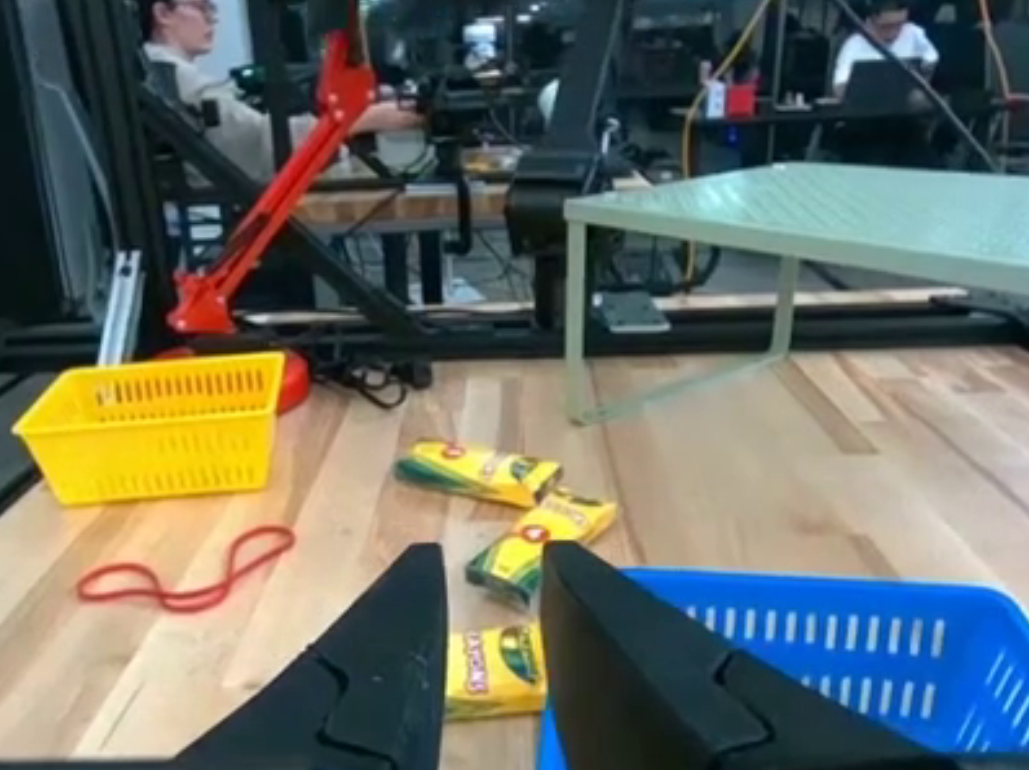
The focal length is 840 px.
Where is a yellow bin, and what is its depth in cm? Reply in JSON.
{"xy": [140, 430], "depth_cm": 49.7}
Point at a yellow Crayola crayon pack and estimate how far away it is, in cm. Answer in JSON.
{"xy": [497, 662], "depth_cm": 33.2}
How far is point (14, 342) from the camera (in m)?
0.806
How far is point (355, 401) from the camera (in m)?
0.653
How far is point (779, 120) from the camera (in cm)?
346.6
